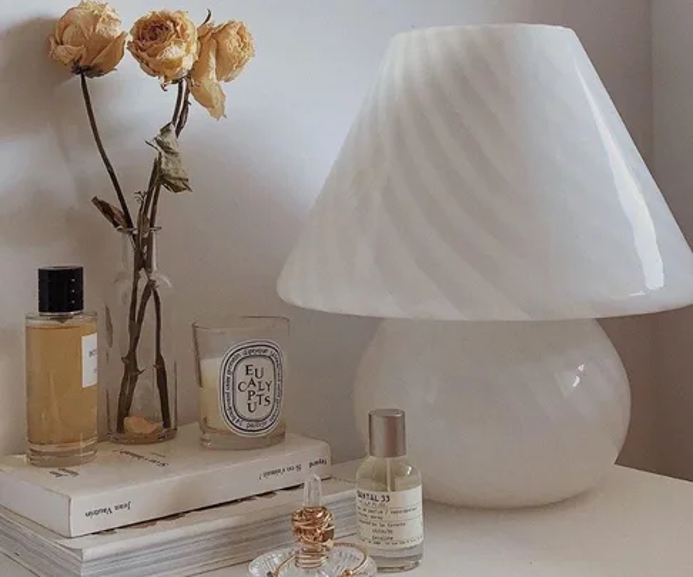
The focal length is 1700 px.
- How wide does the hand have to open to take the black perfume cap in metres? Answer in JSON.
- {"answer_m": 0.04}
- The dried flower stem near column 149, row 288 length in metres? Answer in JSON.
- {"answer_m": 0.27}
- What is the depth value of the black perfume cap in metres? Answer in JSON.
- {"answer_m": 1.21}
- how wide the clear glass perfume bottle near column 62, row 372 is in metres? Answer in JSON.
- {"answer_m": 0.05}
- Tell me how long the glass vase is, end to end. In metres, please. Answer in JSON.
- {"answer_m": 0.16}
